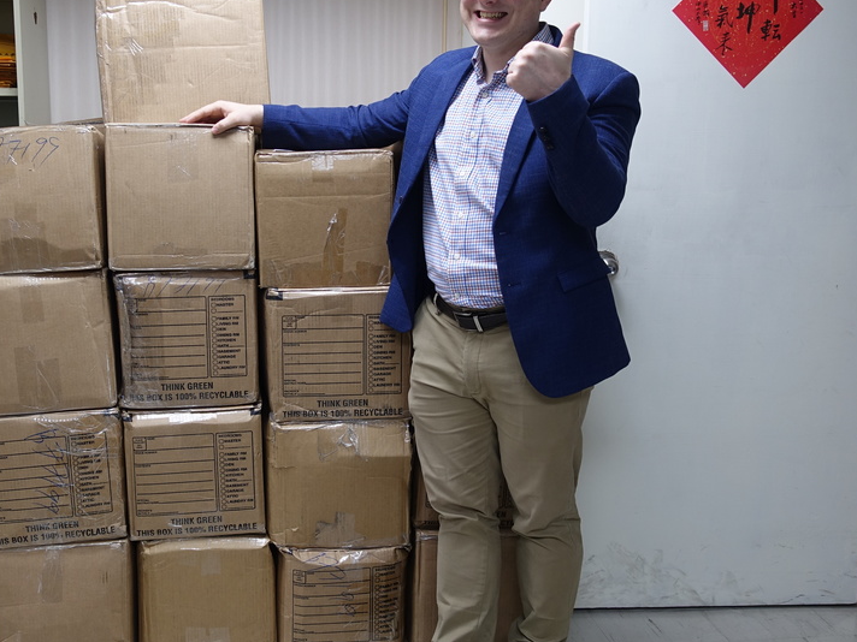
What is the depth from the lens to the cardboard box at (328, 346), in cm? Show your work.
Edge pixels: (264, 354), (410, 354)
Physical size parallel to the image plane ≈ 31.9 cm
Size in the image = 410 - 264 = 146 px
Focal length ≈ 900 px
Depth = focal length × physical size / size in the image = 900 × 31.9 / 146 = 196.6 cm
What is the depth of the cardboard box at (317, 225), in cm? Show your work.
Edge pixels: (326, 151), (326, 287)
Physical size parallel to the image plane ≈ 29.5 cm
Size in the image = 287 - 151 = 136 px
Depth = focal length × physical size / size in the image = 900 × 29.5 / 136 = 195.2 cm
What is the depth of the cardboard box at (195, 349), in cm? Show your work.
Edge pixels: (119, 340), (258, 340)
Physical size parallel to the image plane ≈ 30.2 cm
Size in the image = 258 - 119 = 139 px
Depth = focal length × physical size / size in the image = 900 × 30.2 / 139 = 195.5 cm
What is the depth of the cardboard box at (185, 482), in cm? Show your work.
Edge pixels: (126, 474), (263, 474)
Physical size parallel to the image plane ≈ 30.4 cm
Size in the image = 263 - 126 = 137 px
Depth = focal length × physical size / size in the image = 900 × 30.4 / 137 = 199.7 cm
